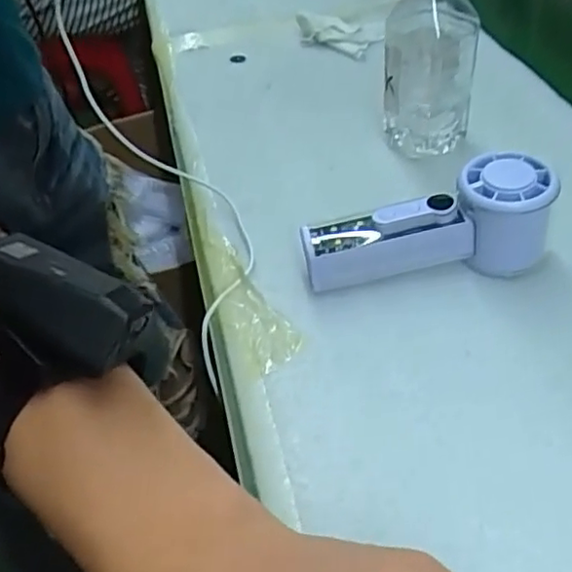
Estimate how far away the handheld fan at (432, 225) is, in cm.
38.0
